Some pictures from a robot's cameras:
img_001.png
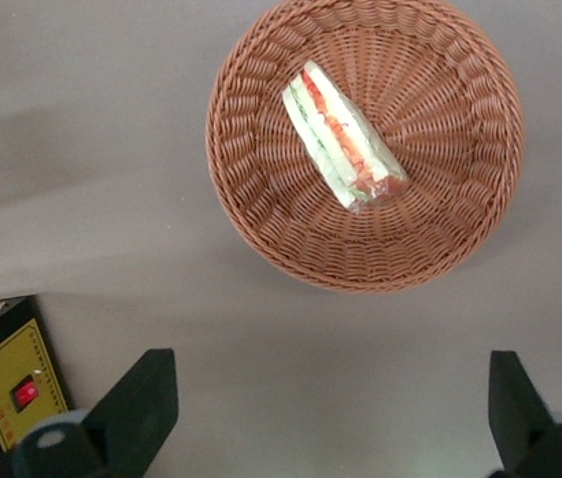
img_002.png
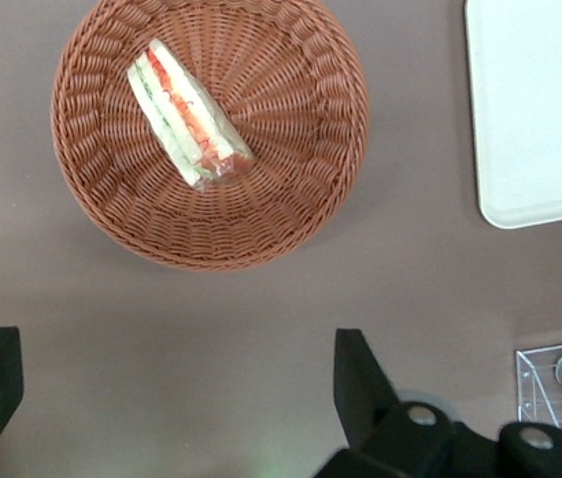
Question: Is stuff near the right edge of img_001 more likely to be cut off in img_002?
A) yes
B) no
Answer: B) no

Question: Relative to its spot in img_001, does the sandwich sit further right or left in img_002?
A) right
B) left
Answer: B) left

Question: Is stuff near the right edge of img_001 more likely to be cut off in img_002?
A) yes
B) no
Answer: B) no

